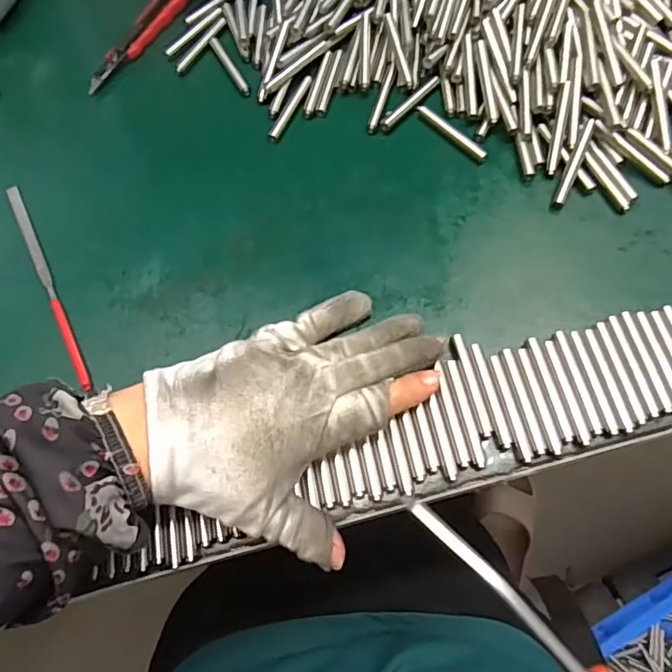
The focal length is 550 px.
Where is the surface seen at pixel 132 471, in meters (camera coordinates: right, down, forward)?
(-0.086, 0.057, 0.231)

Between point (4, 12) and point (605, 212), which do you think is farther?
point (4, 12)

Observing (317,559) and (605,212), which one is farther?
(605,212)

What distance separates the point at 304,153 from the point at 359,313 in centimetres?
12.9

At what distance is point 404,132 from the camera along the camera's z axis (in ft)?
1.232

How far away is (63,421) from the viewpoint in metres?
0.227

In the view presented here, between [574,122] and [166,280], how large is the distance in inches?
10.88

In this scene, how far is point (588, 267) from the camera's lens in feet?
1.069

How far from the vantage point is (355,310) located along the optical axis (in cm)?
31.2

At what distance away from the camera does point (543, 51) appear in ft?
1.177

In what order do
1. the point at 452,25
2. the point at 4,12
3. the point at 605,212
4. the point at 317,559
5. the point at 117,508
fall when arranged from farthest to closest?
the point at 4,12 → the point at 452,25 → the point at 605,212 → the point at 317,559 → the point at 117,508

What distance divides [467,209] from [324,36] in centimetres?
17.3

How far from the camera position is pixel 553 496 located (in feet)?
3.251

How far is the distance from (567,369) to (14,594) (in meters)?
0.276

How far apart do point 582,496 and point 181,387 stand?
0.920 m

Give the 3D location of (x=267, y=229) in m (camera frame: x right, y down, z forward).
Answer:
(-0.043, -0.067, 0.346)

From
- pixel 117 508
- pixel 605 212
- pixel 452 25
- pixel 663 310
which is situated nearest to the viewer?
pixel 117 508

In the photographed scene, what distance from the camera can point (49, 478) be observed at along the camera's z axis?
0.686 ft

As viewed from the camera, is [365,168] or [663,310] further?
[365,168]

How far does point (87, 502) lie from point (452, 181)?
10.94 inches

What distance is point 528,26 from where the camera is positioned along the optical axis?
0.365m

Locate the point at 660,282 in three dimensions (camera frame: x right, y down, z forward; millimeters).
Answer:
(188, -31, 318)

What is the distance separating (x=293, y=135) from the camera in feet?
1.228
